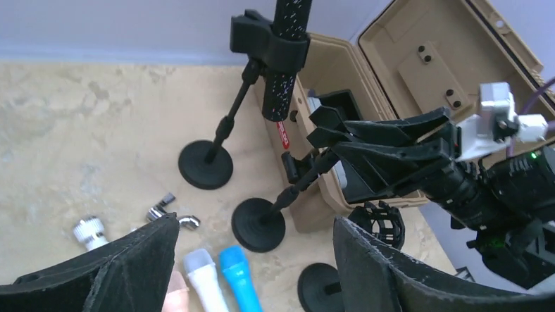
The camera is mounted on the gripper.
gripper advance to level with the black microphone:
265 millimetres
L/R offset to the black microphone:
right: 30 millimetres
